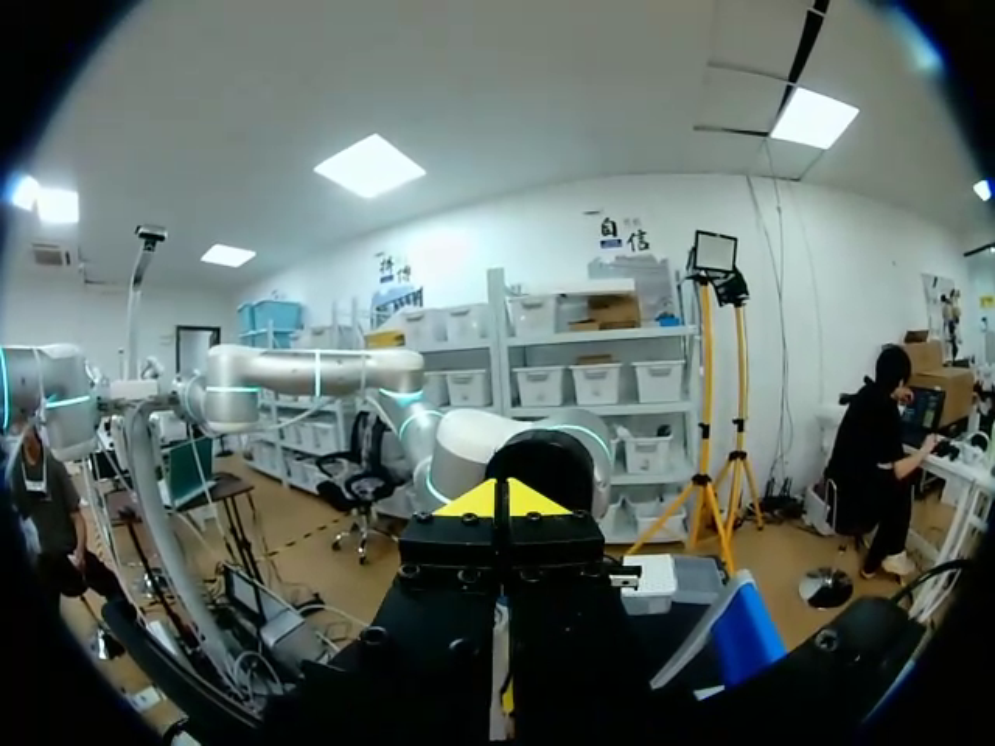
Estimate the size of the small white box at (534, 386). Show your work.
True size: about 26.0 cm
Opposite edges: (518, 386), (563, 386)
Apparent size = 563 - 518 = 45 px
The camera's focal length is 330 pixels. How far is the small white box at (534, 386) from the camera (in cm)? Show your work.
Distance = focal length * true size / apparent size = 330 * 26.0 / 45 = 190.7 cm
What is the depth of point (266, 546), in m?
1.198
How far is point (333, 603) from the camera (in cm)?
122.5
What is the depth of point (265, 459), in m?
3.035
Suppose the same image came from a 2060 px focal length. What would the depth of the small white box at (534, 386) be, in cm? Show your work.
Distance = focal length * true size / apparent size = 2060 * 26.0 / 45 = 1190.2 cm
